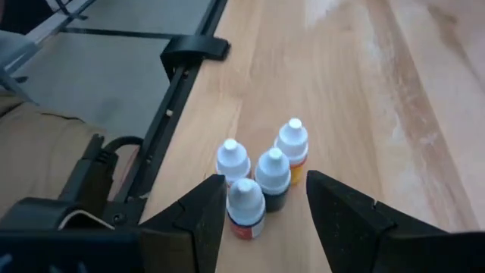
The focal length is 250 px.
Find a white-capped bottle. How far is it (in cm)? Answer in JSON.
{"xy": [233, 164], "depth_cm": 11.2}
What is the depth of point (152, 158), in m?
0.165
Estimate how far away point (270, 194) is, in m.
0.120
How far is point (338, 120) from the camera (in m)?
0.177
